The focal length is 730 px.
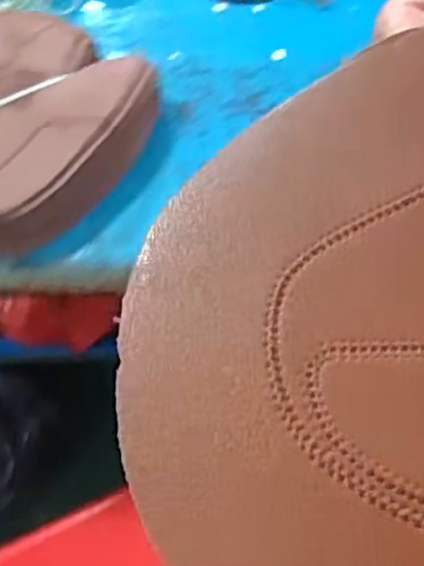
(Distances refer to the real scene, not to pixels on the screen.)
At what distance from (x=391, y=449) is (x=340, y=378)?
0.049ft

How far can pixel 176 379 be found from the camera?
0.474ft

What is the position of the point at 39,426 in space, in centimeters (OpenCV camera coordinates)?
(-27.3, 22.3, 118.5)

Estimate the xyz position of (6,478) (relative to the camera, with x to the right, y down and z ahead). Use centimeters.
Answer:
(-32.2, 30.0, 117.9)

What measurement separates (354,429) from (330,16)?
56.9 cm

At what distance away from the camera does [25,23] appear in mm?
568

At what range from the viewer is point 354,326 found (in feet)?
0.477

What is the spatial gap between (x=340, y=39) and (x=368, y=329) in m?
0.532

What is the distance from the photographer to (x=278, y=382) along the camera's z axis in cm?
14.2

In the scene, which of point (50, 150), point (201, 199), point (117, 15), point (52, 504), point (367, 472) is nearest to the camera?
point (367, 472)

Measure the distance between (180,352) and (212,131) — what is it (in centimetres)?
47.4

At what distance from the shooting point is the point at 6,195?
50.8 centimetres

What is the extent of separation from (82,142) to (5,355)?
69.8cm

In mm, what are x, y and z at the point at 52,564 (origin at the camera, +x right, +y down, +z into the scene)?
(-156, 270, 747)

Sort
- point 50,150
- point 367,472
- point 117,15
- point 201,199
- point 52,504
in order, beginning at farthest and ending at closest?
point 52,504 > point 117,15 > point 50,150 > point 201,199 > point 367,472

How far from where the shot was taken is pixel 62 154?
519 millimetres

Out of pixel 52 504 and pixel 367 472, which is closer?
pixel 367 472

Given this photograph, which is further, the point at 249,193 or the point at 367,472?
the point at 249,193

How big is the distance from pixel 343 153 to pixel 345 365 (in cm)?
4.6

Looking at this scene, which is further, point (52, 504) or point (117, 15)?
point (52, 504)

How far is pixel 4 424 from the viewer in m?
1.168

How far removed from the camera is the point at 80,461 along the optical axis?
1223mm

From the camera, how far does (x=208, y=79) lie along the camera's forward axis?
2.006ft
